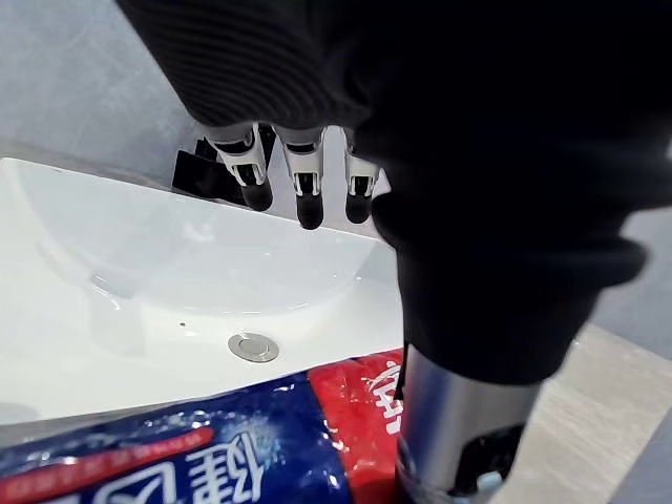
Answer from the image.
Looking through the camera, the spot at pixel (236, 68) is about 0.05 m away.
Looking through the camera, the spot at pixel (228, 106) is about 0.07 m away.
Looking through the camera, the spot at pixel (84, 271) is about 0.29 m away.
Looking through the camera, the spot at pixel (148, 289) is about 0.33 m away.
